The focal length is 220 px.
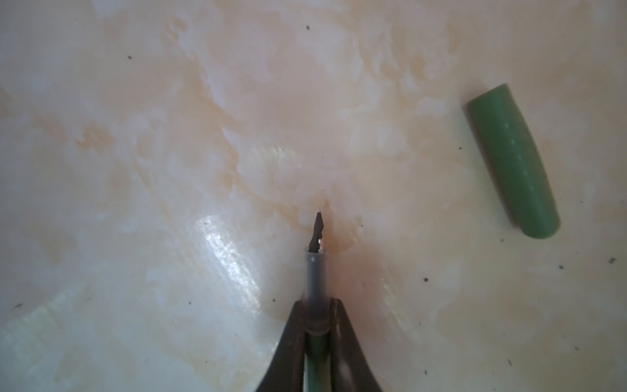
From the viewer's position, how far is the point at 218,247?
0.318 ft

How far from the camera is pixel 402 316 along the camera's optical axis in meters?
0.098

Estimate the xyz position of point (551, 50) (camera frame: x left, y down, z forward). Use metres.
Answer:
(-0.098, -0.053, 0.091)

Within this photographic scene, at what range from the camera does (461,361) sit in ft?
0.324

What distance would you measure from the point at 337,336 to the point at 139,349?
3.76 inches

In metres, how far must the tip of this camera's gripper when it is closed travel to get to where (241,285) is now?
0.034

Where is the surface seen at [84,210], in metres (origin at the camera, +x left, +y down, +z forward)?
(0.103, 0.010, 0.097)

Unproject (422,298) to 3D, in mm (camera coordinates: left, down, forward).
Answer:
(-47, 47, 97)

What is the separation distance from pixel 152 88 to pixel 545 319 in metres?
0.197

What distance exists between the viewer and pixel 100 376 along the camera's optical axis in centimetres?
10.1

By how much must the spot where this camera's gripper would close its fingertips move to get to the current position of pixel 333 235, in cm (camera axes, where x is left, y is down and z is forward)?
(-0.9, -3.0, 0.2)

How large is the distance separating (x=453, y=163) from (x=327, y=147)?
0.055 metres

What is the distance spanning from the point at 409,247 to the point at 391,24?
8.9 cm

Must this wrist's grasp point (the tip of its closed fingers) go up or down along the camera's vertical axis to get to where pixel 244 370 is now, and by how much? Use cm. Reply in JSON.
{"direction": "down", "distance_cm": 2.9}

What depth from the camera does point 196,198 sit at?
9.6cm

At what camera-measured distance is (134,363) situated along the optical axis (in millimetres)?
100

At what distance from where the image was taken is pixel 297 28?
9.2 cm

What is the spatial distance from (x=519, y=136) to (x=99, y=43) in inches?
6.82

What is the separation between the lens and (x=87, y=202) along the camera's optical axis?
0.096 meters

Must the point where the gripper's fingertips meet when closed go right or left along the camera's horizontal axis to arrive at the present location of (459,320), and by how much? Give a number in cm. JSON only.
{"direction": "right", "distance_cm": 6.5}

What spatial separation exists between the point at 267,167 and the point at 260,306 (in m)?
0.058

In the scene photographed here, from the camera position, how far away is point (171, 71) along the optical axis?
0.305 ft
